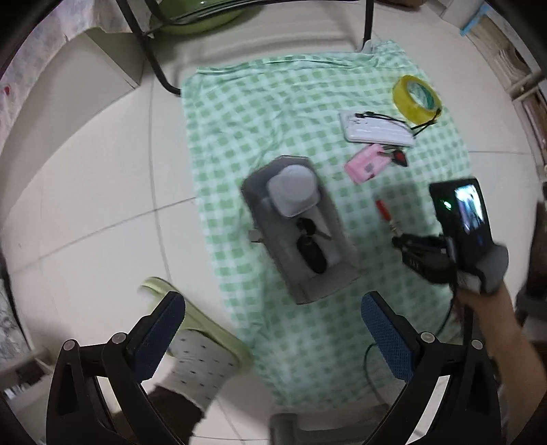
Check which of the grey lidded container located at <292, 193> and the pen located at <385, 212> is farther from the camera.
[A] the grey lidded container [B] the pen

B

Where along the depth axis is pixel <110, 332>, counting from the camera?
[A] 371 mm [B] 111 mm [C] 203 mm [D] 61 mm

A

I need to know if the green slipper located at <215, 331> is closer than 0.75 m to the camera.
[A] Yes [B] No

A

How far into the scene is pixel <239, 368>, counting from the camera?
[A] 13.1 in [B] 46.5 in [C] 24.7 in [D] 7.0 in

A

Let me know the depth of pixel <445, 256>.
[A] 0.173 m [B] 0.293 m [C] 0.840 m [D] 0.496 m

A

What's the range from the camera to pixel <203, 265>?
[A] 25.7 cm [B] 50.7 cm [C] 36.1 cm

C

